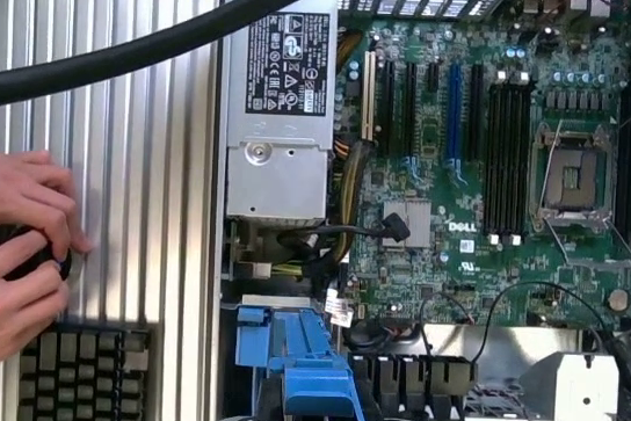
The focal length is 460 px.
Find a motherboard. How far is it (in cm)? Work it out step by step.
Position in the image: (500, 123)
Edge pixels: (492, 26), (492, 304)
Apparent size = 304 - 26 = 278 px
True size ~ 26.6 cm
Distance from the camera = focal length * true size / apparent size = 460 * 26.6 / 278 = 44.0 cm
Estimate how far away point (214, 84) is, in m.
0.449
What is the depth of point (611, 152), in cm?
43.1
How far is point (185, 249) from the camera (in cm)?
45.7
